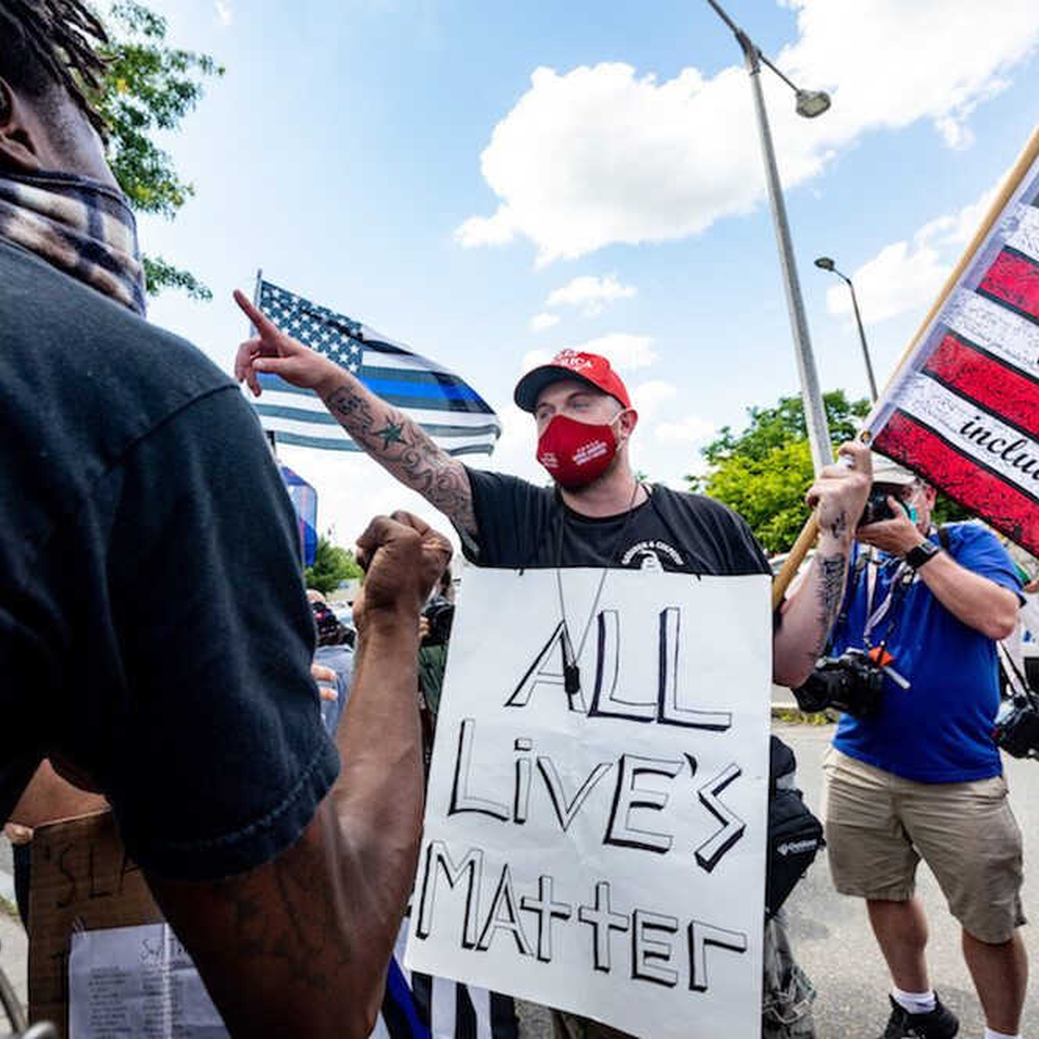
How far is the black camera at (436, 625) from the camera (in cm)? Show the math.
Endpoints: (439, 598), (430, 646)
Actual size ≈ 19.7 cm
Size in pixels = √((439 − 430)² + (646 − 598)²) = 49 px
Focal length ≈ 760 px
Depth = focal length × actual size / size in pixels = 760 × 19.7 / 49 = 305.6 cm
